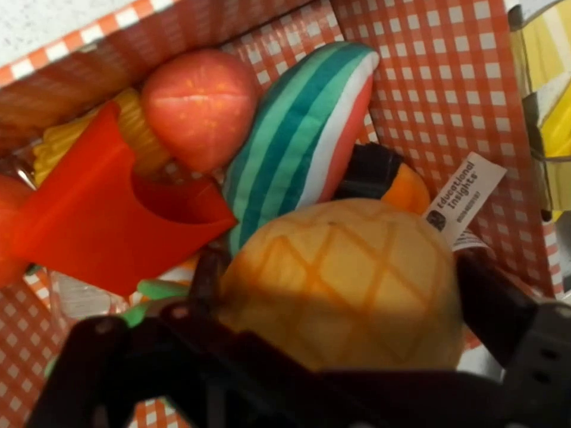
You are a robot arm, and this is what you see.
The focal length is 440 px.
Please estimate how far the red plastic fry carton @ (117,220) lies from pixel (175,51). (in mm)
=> 73
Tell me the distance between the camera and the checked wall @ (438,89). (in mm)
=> 191
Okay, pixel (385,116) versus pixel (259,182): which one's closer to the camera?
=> pixel (259,182)
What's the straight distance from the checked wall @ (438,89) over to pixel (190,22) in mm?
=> 107
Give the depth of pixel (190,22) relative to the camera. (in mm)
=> 145
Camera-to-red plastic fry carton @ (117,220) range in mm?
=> 172
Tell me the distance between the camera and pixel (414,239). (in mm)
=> 144
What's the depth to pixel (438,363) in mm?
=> 133
